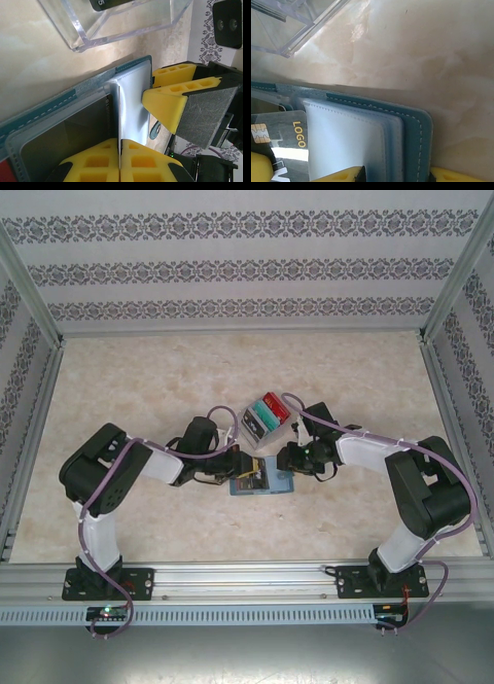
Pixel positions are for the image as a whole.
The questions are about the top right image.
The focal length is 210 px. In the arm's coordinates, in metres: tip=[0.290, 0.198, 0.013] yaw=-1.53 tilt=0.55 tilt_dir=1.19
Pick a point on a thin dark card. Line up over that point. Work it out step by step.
Thin dark card: at (274, 139)
Going straight down, the gripper lands at: (396, 176)
Error right in the image: about -0.071 m
Error up in the image: about 0.008 m
Image right, in the arm's axes = (cos(yaw), sin(yaw)) = (cos(-1.53), sin(-1.53)) = (0.041, -0.999)
Image up, in the arm's axes = (-sin(yaw), cos(yaw)) = (0.999, 0.041)
Move = error right * image right + error up * image up = -0.071 * (0.041, -0.999) + 0.008 * (0.999, 0.041) = (0.005, 0.071) m
New position = tip + move = (0.290, 0.198) + (0.005, 0.071) = (0.295, 0.269) m
Length of the move = sqrt(0.005^2 + 0.071^2) = 0.071 m
Lined up before the move (within 0.02 m)? 0.071 >= 0.02, so no
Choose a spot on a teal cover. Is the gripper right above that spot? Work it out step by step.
Teal cover: at (415, 128)
Going straight down, the gripper lands at: (396, 176)
Error right in the image: about 0.009 m
Error up in the image: about 0.026 m
Image right, in the arm's axes = (cos(yaw), sin(yaw)) = (cos(-1.53), sin(-1.53)) = (0.041, -0.999)
Image up, in the arm's axes = (-sin(yaw), cos(yaw)) = (0.999, 0.041)
Move = error right * image right + error up * image up = 0.009 * (0.041, -0.999) + 0.026 * (0.999, 0.041) = (0.026, -0.008) m
New position = tip + move = (0.290, 0.198) + (0.026, -0.008) = (0.316, 0.190) m
Length of the move = sqrt(0.026^2 + (-0.008)^2) = 0.027 m
Lined up (within 0.02 m)? 0.027 >= 0.02, so no
